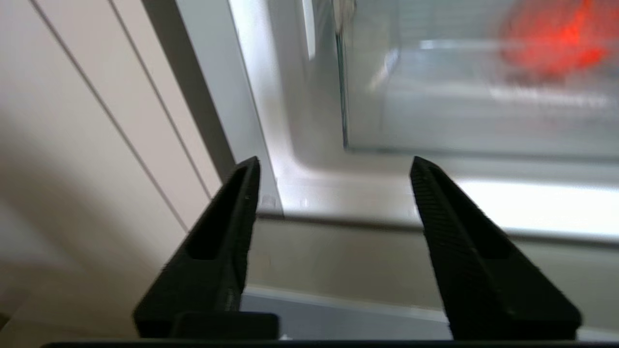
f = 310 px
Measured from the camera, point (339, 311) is 23.4 centimetres away.
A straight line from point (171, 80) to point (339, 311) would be 20.3 centimetres long.
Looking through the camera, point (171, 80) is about 21.8 centimetres away.
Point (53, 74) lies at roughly 23.0 centimetres from the camera.
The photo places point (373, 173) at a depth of 22.8 centimetres.
